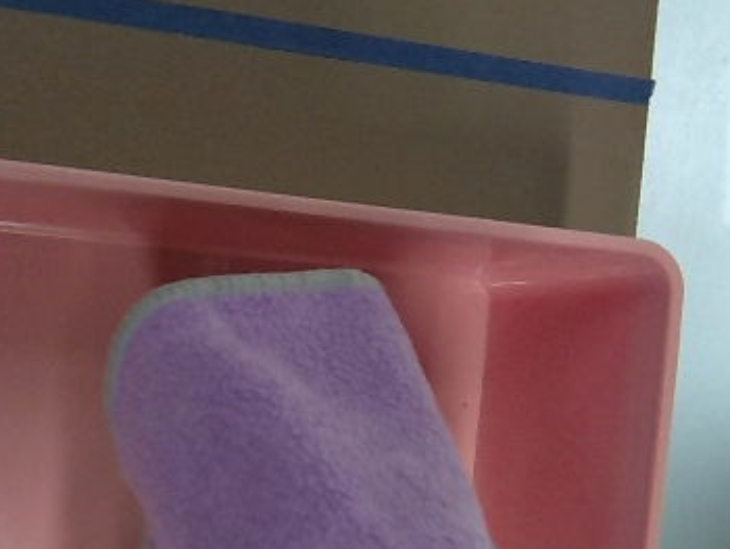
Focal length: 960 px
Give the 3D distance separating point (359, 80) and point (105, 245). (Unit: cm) Approximately 11.0 cm
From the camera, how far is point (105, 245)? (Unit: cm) Approximately 32.3 cm
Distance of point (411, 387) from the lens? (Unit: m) Approximately 0.242 m
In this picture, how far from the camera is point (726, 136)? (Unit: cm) Approximately 140.7 cm
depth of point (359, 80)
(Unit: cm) Approximately 35.7 cm
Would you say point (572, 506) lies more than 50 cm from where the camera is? No
